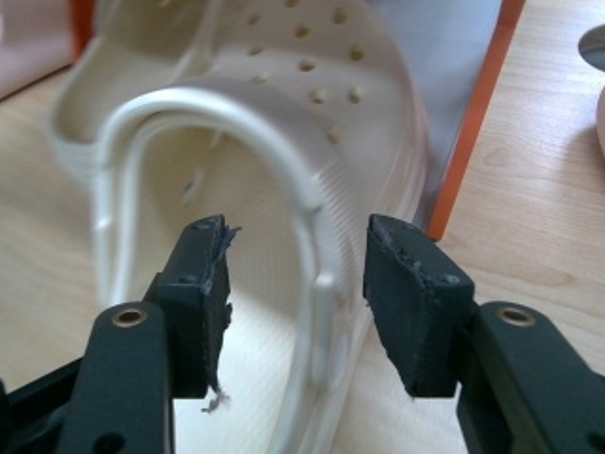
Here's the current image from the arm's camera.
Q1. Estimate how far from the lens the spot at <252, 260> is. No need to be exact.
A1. 21 centimetres

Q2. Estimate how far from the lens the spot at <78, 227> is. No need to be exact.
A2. 24 centimetres

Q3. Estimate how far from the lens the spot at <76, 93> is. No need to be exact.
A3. 22 centimetres

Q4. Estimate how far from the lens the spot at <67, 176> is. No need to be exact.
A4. 27 centimetres

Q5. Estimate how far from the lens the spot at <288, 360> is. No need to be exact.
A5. 19 centimetres

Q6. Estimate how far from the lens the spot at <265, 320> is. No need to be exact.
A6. 20 centimetres

